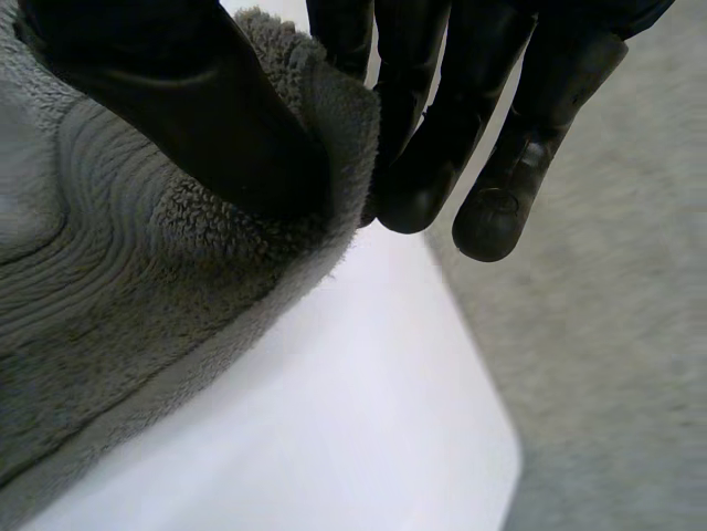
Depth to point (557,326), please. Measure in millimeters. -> 585 mm
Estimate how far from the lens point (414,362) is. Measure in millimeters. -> 503 mm
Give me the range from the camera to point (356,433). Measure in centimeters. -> 38.3 cm
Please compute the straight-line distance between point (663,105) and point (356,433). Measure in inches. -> 19.0 in
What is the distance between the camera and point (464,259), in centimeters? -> 63.6 cm
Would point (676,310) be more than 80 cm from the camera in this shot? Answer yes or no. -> no
